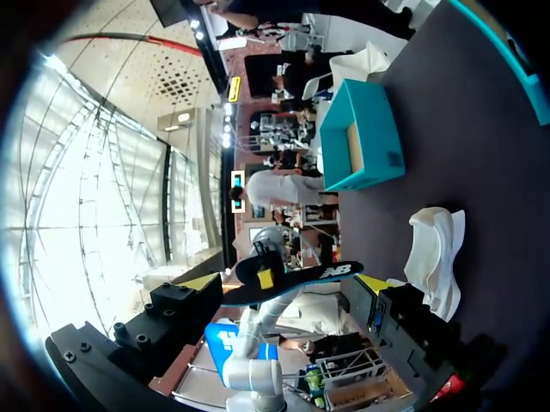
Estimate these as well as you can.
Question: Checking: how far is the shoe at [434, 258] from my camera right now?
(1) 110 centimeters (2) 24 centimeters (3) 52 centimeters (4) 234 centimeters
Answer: 2

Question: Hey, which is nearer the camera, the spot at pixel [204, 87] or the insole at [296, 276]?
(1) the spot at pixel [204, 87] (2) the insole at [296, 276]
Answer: 2

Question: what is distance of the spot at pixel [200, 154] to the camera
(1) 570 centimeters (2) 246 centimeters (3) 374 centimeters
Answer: 1

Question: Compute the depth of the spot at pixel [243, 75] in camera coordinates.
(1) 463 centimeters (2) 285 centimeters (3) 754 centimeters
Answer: 1

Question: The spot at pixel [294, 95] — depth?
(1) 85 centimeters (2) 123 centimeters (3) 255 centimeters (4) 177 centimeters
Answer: 4

